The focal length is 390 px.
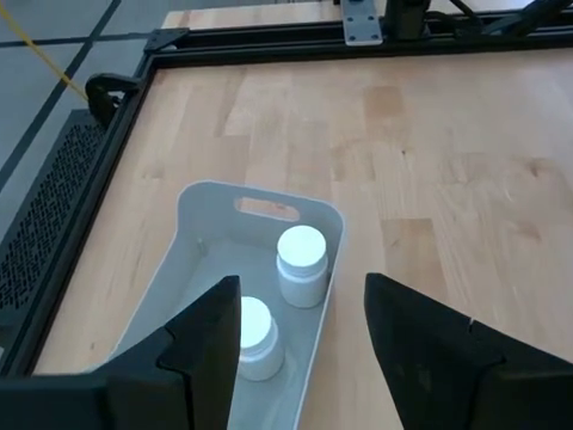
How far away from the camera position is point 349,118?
1.579 ft

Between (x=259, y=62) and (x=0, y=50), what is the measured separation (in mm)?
2795

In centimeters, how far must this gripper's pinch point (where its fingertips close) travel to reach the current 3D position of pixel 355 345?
22.5

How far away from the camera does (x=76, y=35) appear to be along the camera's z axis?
8.226 feet

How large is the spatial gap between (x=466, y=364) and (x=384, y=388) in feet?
0.842

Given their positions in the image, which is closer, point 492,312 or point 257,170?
point 492,312

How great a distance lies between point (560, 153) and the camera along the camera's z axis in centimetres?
42.6

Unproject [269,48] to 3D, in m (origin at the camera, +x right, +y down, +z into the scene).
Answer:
(-0.026, -0.242, 0.560)

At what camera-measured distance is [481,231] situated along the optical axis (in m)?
0.372

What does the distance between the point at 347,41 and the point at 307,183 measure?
0.253 metres

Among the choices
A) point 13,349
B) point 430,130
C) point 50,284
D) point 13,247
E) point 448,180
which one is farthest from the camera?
point 13,247

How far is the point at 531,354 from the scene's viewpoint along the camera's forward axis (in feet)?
0.207

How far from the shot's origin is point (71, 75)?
2.205 m

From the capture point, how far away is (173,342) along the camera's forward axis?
66mm

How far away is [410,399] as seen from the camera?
0.081m

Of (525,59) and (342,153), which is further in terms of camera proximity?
(525,59)

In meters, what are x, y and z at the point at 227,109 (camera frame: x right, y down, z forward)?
(-0.079, -0.140, 0.508)

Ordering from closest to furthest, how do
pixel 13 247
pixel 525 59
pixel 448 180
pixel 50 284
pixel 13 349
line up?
1. pixel 13 349
2. pixel 50 284
3. pixel 448 180
4. pixel 525 59
5. pixel 13 247

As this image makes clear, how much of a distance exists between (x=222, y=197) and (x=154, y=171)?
157 mm

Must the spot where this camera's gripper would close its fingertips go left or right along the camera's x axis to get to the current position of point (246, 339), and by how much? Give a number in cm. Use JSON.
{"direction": "left", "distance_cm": 3.0}

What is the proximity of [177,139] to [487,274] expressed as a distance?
1.211 ft

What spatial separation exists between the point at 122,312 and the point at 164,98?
317mm

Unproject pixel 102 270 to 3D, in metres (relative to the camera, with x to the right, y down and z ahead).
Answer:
(-0.180, 0.054, 0.364)

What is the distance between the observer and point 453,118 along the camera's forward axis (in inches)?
18.49

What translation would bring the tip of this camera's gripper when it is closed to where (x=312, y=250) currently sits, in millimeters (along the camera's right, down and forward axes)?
(14, 5, 171)

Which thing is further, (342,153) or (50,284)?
(342,153)

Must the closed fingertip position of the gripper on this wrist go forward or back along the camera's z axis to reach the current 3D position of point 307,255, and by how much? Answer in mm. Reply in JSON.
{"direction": "forward", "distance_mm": 169}
